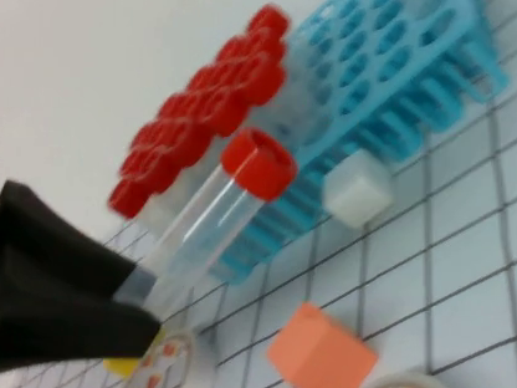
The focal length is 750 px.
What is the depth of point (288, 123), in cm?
44.1
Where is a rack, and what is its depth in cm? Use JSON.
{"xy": [387, 71], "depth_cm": 43.9}
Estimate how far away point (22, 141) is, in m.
0.780
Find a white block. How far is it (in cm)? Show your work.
Location: (359, 188)
Edge pixels: (329, 214), (385, 167)
Apparent span = sqrt((385 - 329)^2 + (214 - 167)^2) = 73 px
Real span ≈ 4.5 cm
Depth = focal length * real span / apparent span = 750 * 4.5 / 73 = 46.2 cm
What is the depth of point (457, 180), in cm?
41.0
